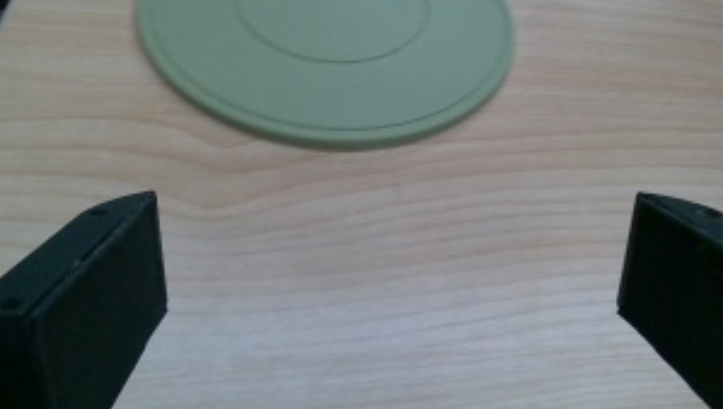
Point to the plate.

322,25

